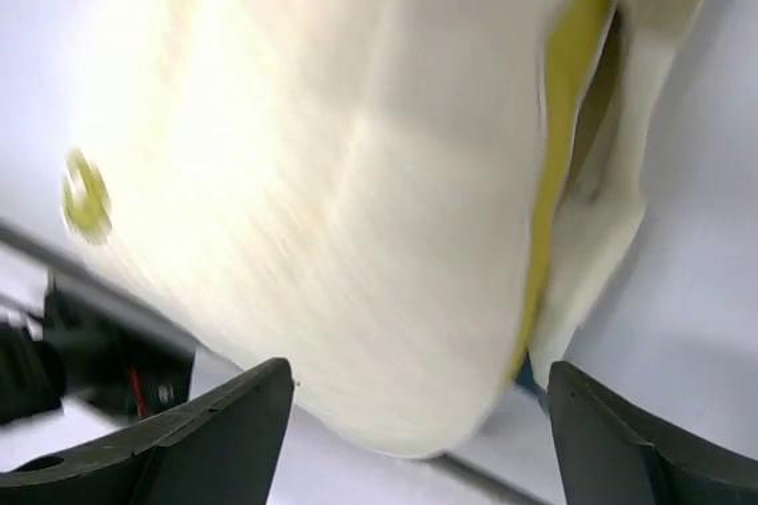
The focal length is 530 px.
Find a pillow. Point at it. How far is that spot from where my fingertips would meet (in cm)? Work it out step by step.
Where the fingertips would meet: at (417, 372), depth ~ 14.9 cm
Pillow: at (333, 189), depth ~ 26.5 cm
Ahead = object depth - fingertip depth = 26.5 - 14.9 = 11.6 cm
Right of the fingertips ~ -4.7 cm
Down from the fingertips ~ -7.8 cm
Distance = sqrt(ahead**2 + right**2 + down**2) = sqrt(11.6**2 + (-4.7)**2 + (-7.8)**2) = 14.7 cm
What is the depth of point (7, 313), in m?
0.55
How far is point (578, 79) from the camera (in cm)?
23.0
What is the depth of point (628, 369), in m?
0.31
